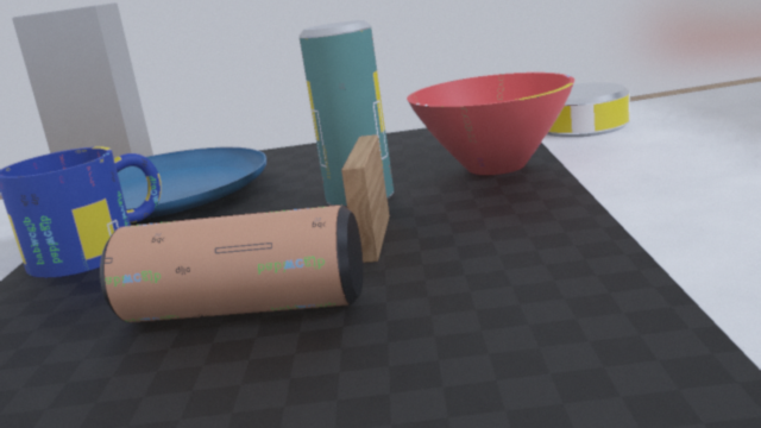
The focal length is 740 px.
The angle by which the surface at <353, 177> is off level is 90 degrees.
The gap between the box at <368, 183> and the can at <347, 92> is 22 mm.
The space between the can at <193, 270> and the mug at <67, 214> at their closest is 88 mm.
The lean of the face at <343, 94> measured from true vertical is 0 degrees.
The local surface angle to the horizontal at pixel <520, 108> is 65 degrees.
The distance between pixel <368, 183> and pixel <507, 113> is 149 mm.
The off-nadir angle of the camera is 72 degrees.
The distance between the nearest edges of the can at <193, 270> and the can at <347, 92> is 127 mm.
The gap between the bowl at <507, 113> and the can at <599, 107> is 41 mm.
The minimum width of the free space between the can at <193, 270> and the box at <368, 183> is 25 mm.
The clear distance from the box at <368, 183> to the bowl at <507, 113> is 65 mm.
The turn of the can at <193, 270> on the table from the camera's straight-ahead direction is 82 degrees.
